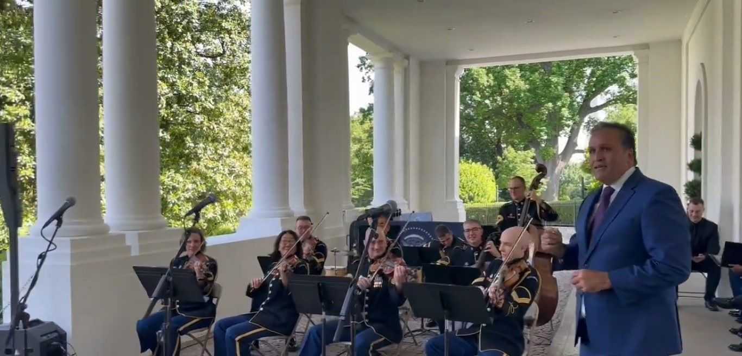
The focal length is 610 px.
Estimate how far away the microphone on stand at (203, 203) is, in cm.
445.7
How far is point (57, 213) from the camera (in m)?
3.838
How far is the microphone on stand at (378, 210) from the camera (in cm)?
508.0
